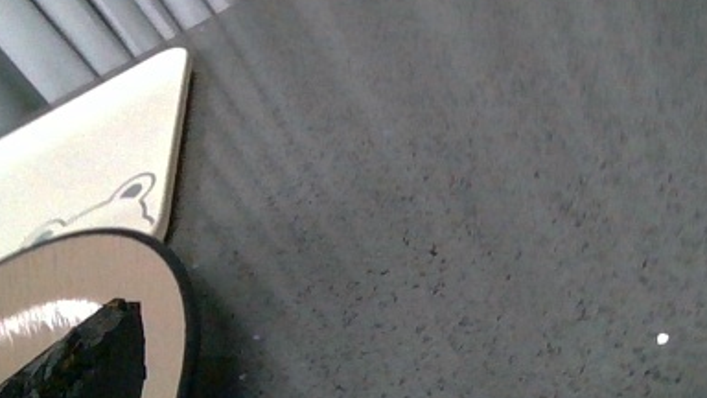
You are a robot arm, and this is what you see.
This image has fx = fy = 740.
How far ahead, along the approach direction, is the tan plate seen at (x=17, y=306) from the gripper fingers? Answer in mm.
176
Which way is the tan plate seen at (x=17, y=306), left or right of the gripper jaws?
left
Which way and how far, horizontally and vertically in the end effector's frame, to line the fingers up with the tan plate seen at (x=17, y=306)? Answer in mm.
left: 165, down: 154
